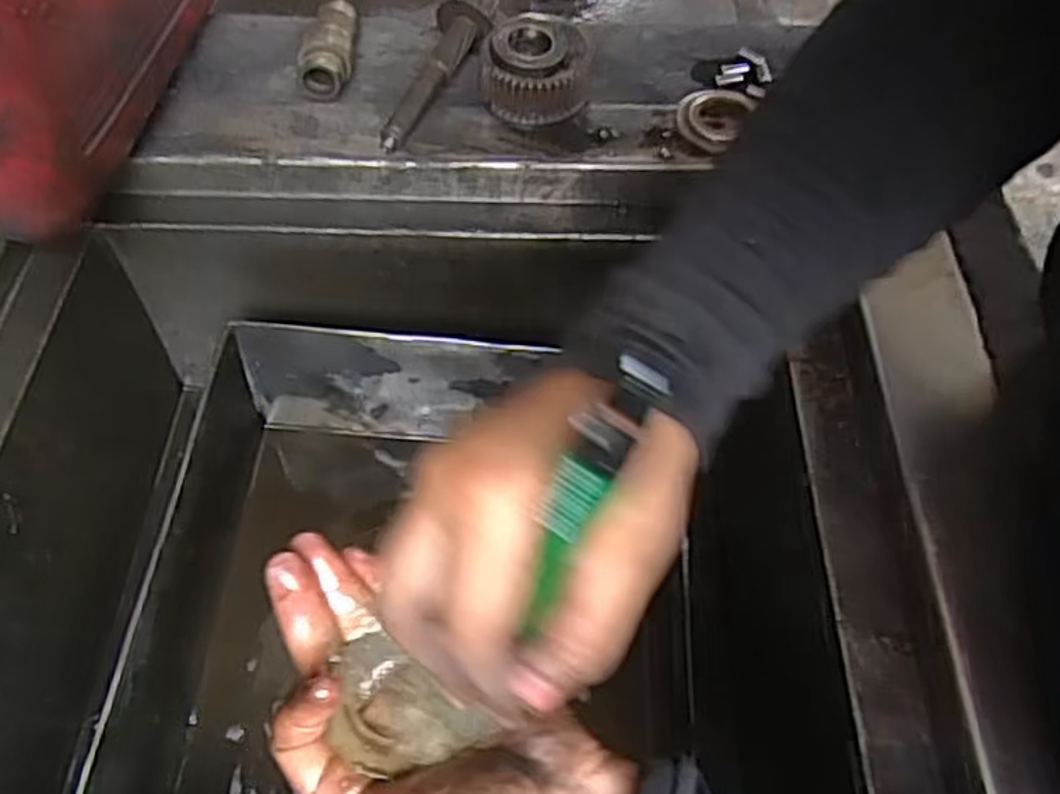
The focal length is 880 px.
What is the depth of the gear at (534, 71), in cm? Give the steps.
Edge pixels: (531, 11), (531, 130)
Physical size ≈ 6.8 cm
Size in the image = 130 - 11 = 119 px
Depth = focal length × physical size / size in the image = 880 × 6.8 / 119 = 50.3 cm
